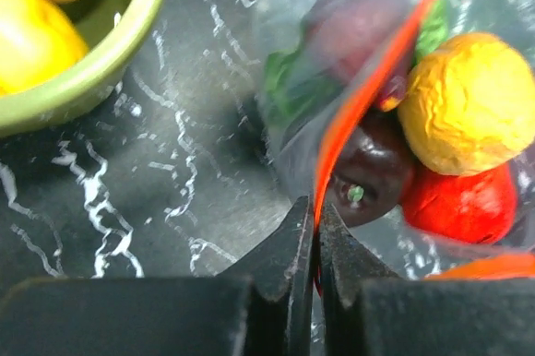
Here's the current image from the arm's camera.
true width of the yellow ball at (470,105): 5.3 cm
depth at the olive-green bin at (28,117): 12.9 cm
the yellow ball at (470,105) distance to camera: 14.6 cm
